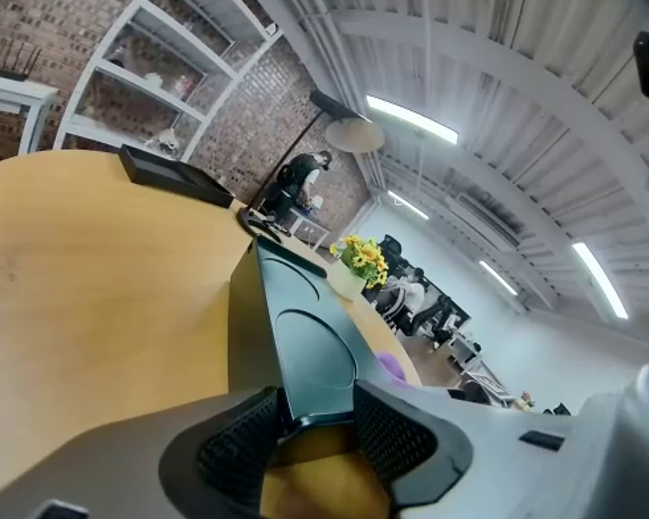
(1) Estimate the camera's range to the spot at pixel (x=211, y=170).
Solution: Approximately 219 cm.
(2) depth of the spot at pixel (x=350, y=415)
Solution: Approximately 10 cm.
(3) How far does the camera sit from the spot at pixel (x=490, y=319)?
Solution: Approximately 406 cm.
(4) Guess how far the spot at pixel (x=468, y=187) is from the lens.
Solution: Approximately 308 cm.
